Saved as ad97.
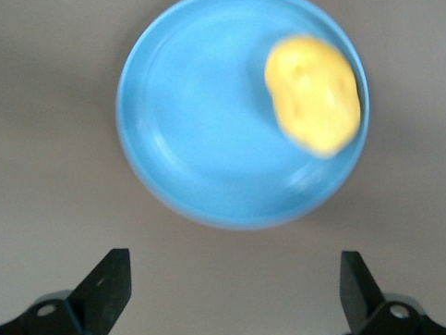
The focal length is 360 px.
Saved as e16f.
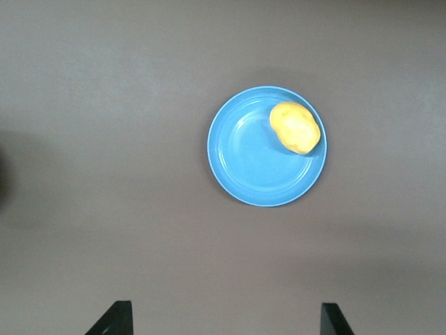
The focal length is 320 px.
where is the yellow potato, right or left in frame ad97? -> right
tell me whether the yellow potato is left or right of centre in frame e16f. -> right
